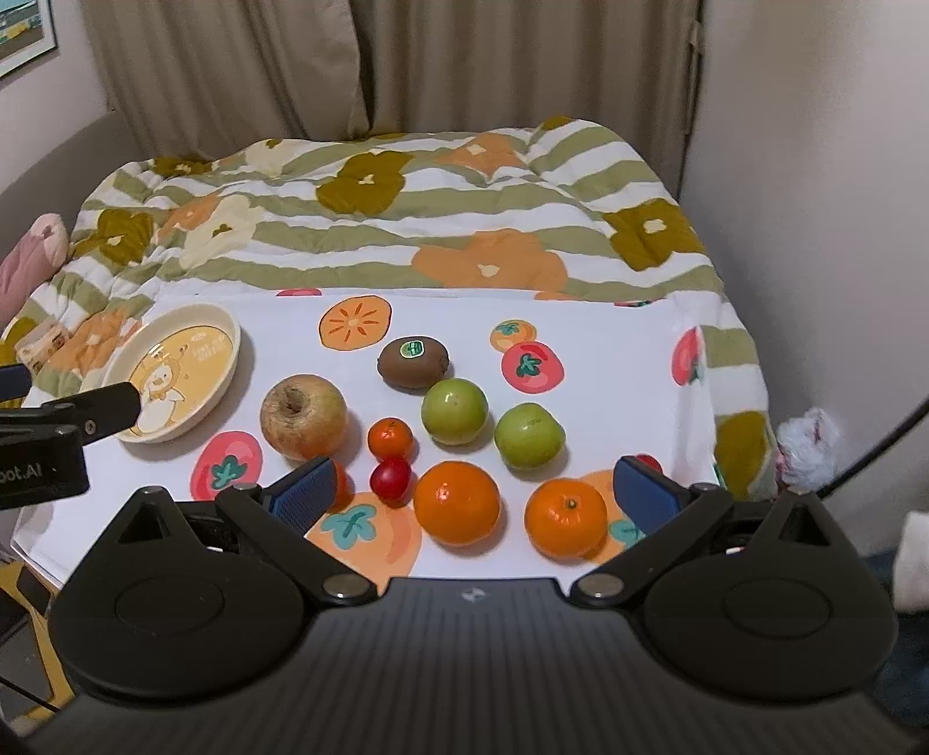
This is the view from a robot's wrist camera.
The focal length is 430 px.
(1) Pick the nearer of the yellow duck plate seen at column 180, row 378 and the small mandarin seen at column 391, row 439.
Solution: The small mandarin
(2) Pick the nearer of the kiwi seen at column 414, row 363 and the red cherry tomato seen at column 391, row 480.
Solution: The red cherry tomato
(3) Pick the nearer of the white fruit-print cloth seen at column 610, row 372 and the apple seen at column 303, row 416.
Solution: The apple
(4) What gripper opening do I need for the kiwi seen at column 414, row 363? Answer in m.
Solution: ~0.066 m
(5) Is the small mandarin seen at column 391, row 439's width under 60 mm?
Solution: Yes
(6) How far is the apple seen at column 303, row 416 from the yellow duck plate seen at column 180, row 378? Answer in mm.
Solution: ~222 mm
